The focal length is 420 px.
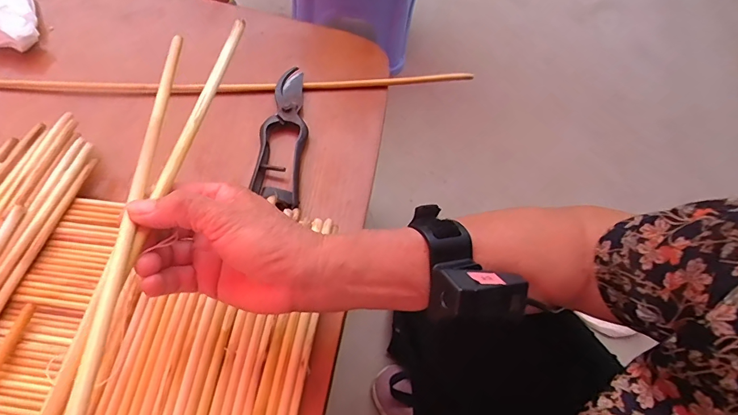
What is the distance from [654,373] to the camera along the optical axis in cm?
26.1

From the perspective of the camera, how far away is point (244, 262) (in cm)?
25.2

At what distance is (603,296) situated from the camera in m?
0.321

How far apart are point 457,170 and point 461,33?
0.493 meters

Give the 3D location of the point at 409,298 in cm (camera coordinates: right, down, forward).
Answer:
(2.7, 6.5, 29.5)

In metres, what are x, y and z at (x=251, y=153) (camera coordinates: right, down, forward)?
(-0.134, -0.061, 0.468)

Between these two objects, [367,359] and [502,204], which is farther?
[502,204]

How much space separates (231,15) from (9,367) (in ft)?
1.501

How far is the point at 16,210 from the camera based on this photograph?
370mm

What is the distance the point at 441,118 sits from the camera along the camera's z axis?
3.696ft

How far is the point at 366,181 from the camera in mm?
462

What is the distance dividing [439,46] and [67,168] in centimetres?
113.0

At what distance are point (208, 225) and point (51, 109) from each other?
387mm

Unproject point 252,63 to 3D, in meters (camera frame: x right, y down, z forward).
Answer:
(-0.152, -0.186, 0.533)

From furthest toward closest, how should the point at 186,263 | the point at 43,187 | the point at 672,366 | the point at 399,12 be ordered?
the point at 399,12, the point at 43,187, the point at 186,263, the point at 672,366

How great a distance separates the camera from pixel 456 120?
1119mm

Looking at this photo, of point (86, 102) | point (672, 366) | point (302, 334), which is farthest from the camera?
point (86, 102)

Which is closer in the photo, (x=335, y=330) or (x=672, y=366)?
(x=672, y=366)

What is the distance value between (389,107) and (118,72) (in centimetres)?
64.3

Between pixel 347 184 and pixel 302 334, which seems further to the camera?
pixel 347 184

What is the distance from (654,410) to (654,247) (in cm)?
10.1

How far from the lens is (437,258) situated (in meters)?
0.295

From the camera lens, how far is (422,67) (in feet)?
4.280
